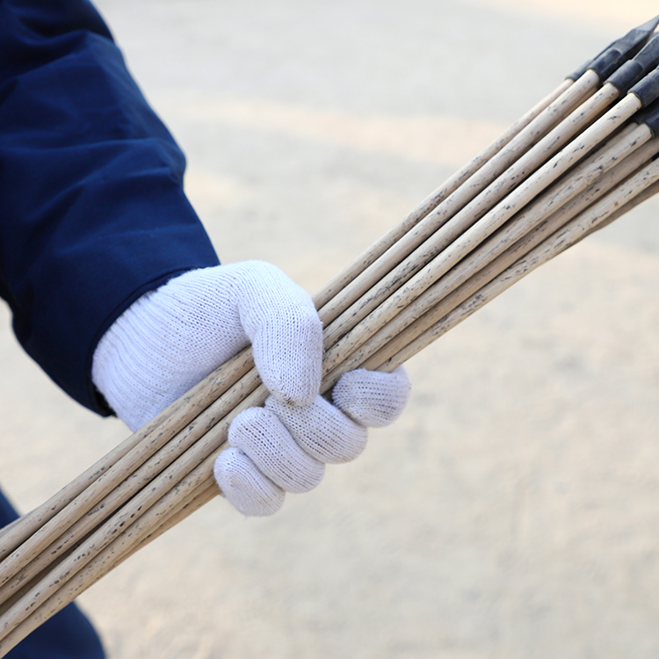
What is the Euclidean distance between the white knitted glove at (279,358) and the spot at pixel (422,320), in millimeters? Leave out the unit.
68
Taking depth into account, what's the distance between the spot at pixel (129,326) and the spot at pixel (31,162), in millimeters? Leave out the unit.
94
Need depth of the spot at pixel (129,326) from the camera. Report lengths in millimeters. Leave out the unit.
525
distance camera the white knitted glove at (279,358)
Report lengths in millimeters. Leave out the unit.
491
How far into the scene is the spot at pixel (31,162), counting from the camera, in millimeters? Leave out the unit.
539
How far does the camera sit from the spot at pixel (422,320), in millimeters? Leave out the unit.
504
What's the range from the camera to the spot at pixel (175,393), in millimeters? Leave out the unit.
538
